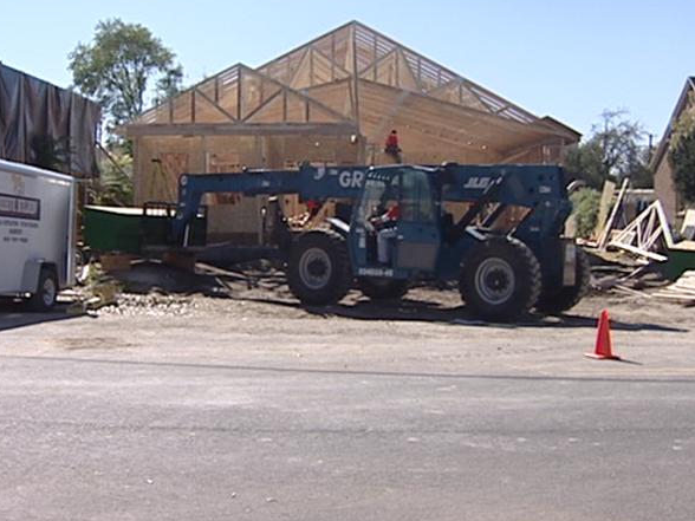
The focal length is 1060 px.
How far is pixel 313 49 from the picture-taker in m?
33.9

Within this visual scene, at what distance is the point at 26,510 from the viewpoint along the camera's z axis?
6.26 m

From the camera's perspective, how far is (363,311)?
2021cm

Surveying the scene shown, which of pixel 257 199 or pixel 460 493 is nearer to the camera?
pixel 460 493

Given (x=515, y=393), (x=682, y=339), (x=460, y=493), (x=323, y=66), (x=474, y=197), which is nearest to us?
(x=460, y=493)

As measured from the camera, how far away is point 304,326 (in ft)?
56.5

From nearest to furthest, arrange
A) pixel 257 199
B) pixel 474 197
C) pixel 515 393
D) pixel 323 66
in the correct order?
pixel 515 393, pixel 474 197, pixel 257 199, pixel 323 66

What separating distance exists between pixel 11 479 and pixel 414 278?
44.2ft

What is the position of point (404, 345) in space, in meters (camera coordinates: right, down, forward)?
(0.79, 1.17, 14.62)

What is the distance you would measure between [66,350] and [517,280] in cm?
817

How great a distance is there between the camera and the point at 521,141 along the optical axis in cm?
3727

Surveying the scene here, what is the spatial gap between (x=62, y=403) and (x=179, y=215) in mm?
14232

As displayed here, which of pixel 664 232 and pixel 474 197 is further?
pixel 664 232

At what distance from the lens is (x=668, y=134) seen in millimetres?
53713

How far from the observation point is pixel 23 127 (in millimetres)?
33548

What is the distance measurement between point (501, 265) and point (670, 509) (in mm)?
12175

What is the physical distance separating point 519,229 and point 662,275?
29.1ft

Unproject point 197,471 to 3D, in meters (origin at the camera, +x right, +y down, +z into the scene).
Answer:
(-1.00, 1.42, 7.15)

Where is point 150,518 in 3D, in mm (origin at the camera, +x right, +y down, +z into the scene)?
(-1139, 1492, 6173)

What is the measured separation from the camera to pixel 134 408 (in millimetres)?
9176

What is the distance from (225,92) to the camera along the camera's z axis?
95.5 ft

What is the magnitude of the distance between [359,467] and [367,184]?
514 inches

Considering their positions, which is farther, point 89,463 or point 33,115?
point 33,115
